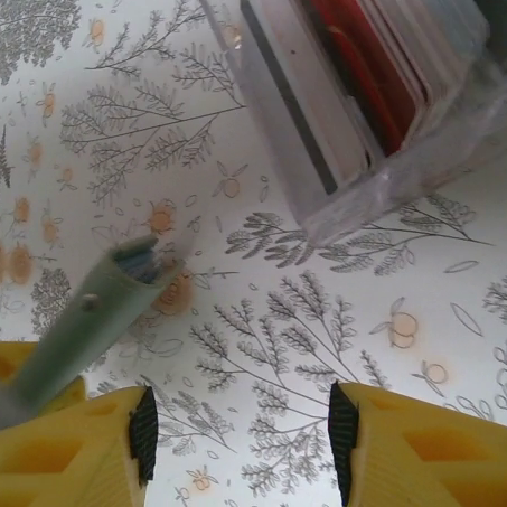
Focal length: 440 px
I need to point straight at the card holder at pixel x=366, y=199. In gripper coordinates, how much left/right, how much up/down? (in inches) 1.7 in to the right; 0.8 in up
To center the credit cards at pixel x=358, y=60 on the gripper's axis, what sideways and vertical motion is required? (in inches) 1.3 in to the right; 2.6 in up
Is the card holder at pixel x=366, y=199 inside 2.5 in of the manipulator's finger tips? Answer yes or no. no
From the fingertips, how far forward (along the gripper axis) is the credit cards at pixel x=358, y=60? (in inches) approximately 2.4 in
